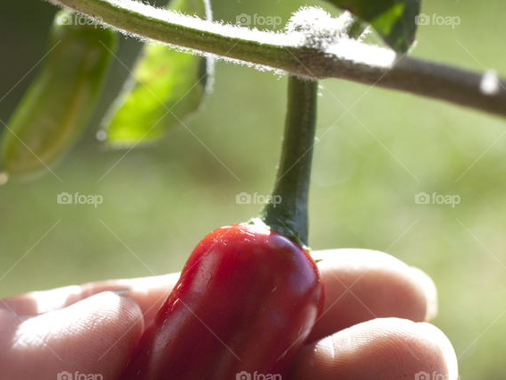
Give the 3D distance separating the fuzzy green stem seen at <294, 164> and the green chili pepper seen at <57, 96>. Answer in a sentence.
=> That's roughly 5cm.
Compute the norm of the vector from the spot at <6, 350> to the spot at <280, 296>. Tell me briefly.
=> Looks like 5cm.
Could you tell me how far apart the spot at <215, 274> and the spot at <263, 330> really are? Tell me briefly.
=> Looks like 1cm.
